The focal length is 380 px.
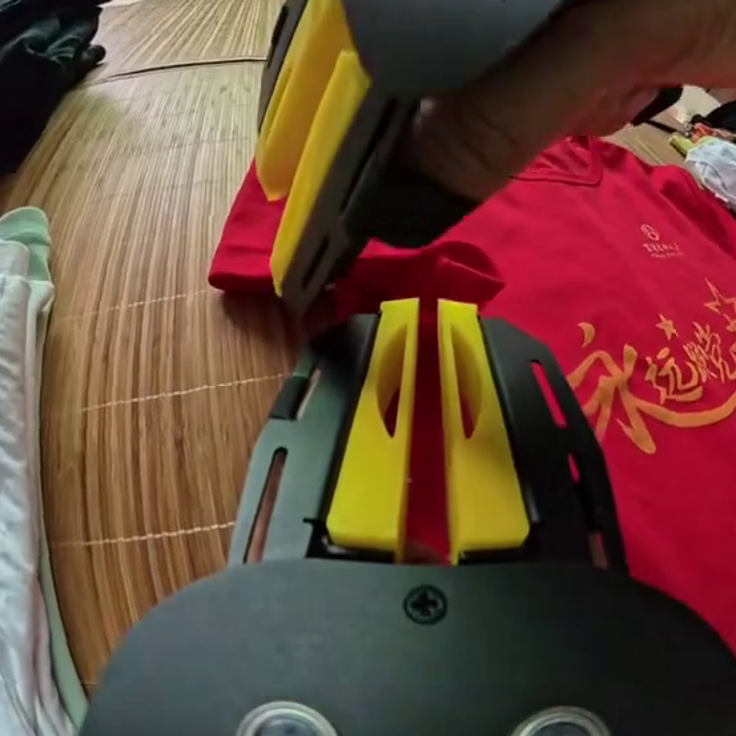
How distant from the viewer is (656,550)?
0.524 ft

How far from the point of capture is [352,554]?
0.067 m

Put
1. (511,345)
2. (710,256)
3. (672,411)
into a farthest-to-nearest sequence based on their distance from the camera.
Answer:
1. (710,256)
2. (672,411)
3. (511,345)

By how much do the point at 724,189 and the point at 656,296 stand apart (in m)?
0.395

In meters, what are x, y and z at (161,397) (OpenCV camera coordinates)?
(-0.105, 0.017, 0.179)

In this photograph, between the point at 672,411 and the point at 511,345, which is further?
the point at 672,411

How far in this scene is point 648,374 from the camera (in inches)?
8.53

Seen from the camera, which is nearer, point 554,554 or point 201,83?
point 554,554

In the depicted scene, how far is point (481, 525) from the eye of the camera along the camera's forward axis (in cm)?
6.5

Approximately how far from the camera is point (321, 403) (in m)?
0.089

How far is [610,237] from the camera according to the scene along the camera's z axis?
0.283m

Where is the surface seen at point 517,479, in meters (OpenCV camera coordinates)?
(0.029, 0.023, 0.070)

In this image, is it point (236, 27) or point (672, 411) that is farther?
point (236, 27)

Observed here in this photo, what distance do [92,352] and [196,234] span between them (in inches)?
3.95

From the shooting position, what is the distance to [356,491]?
0.240ft

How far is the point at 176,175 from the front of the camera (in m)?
0.256

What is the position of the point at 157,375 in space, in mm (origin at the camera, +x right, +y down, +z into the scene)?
(-110, 7, 183)

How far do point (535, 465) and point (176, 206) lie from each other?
0.908 feet

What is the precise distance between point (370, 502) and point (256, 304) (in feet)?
0.541

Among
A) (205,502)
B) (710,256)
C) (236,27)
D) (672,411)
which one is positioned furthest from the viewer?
(236,27)

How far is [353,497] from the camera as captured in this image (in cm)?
7.2

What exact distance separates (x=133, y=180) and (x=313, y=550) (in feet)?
1.026
